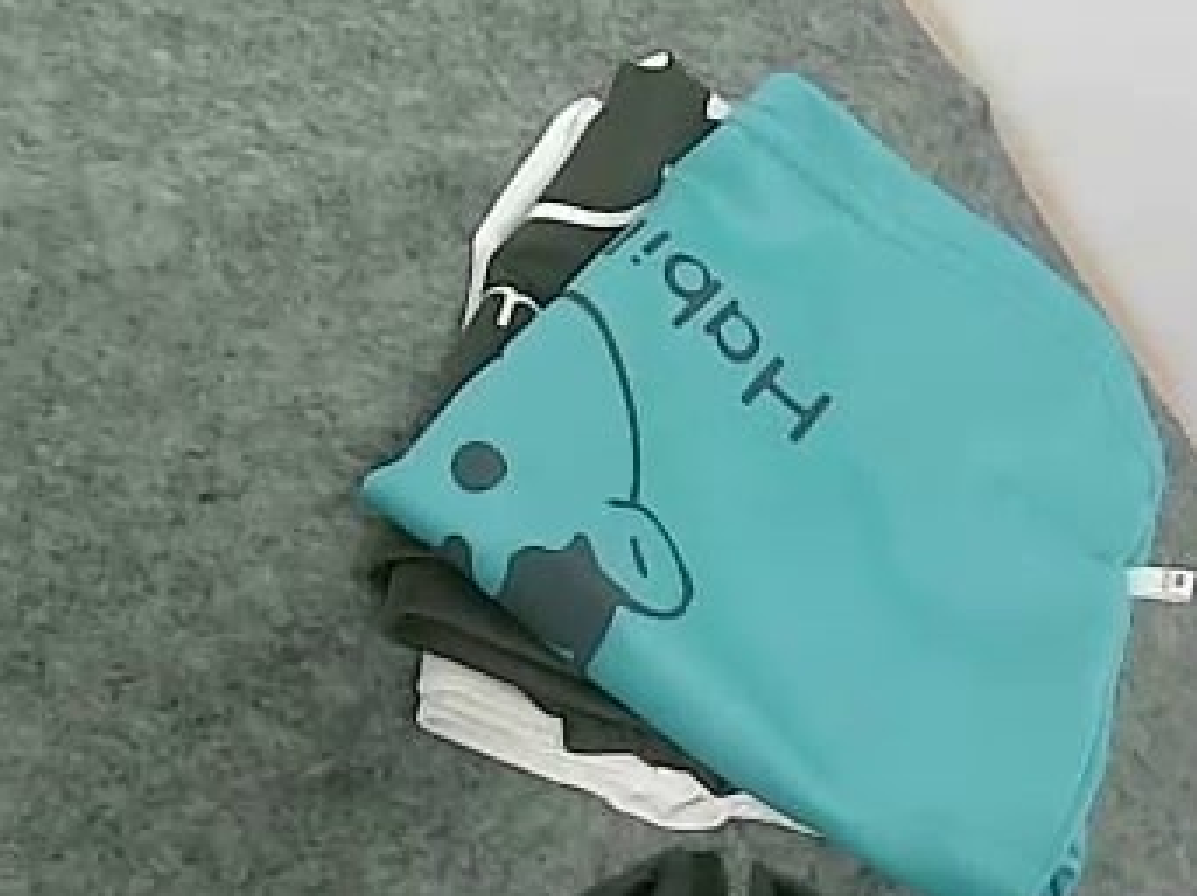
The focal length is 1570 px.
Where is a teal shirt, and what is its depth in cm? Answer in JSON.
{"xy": [817, 484], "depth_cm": 32.2}
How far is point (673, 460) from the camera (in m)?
0.309
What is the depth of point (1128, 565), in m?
0.346
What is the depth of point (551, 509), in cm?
29.3
